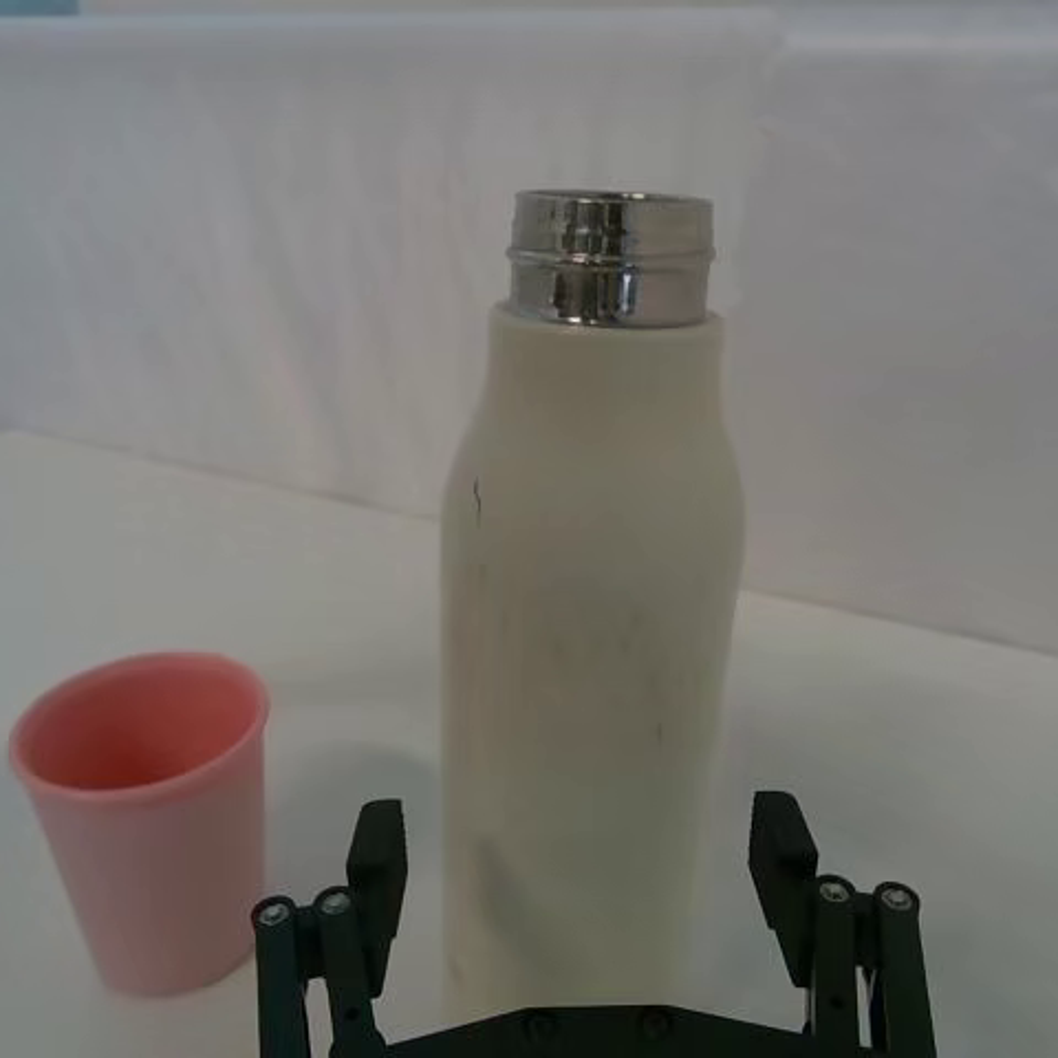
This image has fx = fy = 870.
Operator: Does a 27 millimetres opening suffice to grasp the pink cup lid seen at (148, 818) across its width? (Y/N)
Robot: N.
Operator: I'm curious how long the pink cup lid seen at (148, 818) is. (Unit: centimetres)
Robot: I make the pink cup lid seen at (148, 818) about 9.9 centimetres.
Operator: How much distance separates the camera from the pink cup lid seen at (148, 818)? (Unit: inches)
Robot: Around 8.7 inches.
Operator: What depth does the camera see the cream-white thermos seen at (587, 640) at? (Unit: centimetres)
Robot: Its depth is about 17.1 centimetres.
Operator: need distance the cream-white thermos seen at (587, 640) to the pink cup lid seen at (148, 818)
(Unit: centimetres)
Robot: I get 13.1 centimetres.
